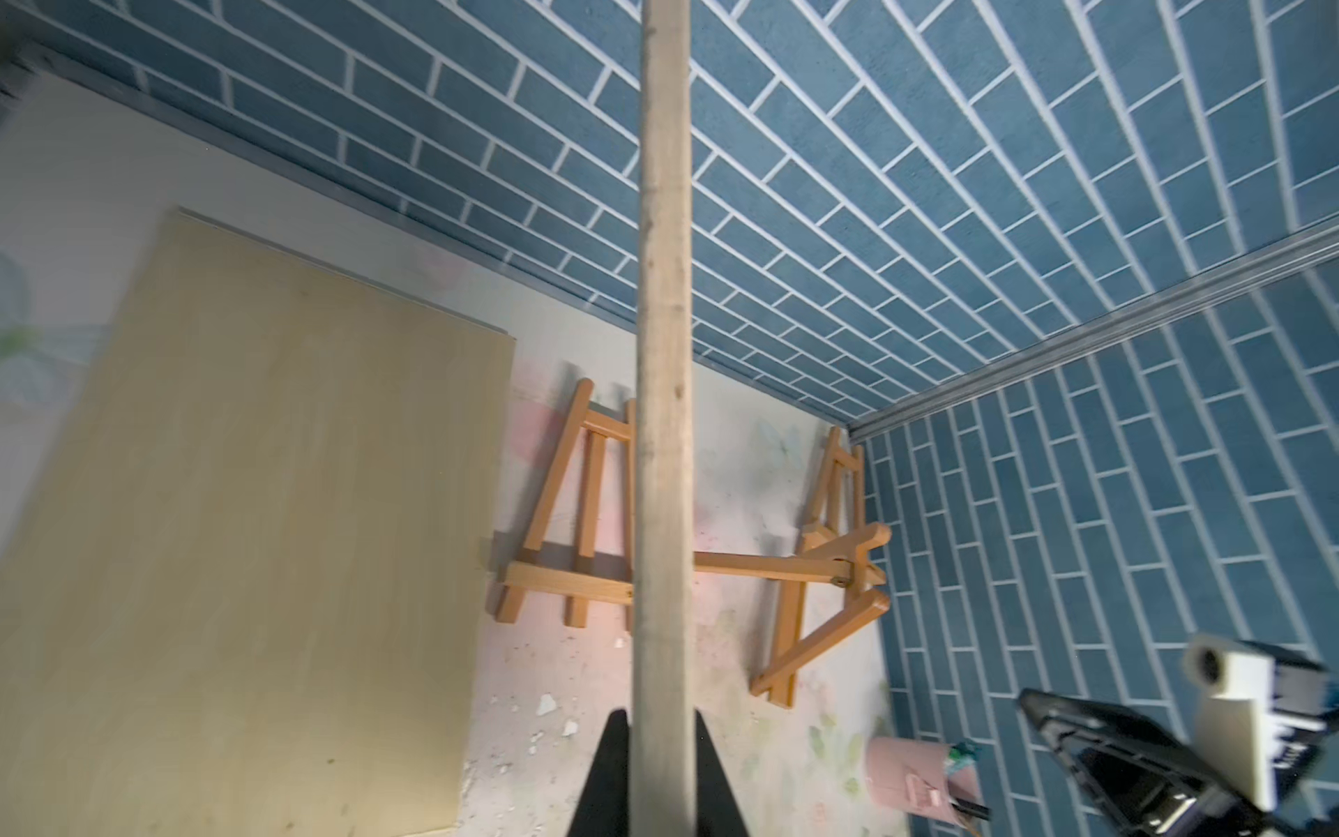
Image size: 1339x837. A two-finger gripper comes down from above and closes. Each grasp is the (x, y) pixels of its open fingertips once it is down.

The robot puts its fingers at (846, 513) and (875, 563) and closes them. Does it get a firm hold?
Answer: Yes

